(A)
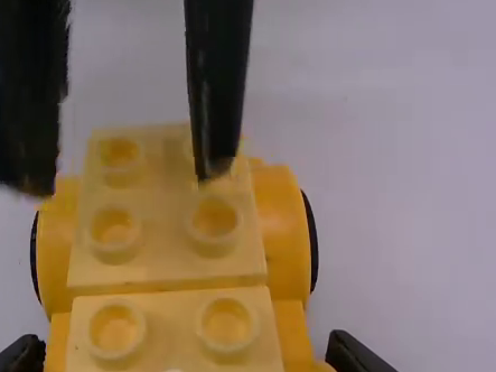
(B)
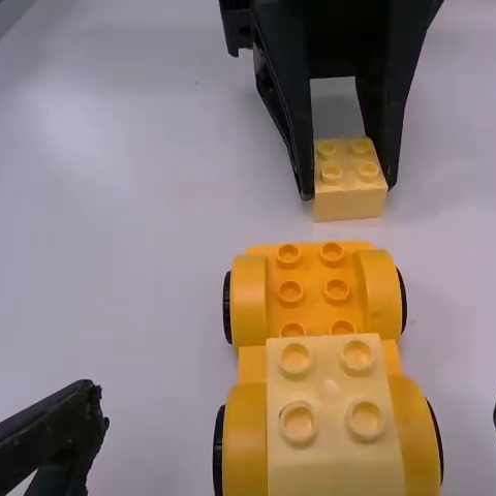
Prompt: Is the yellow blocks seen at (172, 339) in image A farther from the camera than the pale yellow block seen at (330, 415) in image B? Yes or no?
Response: No.

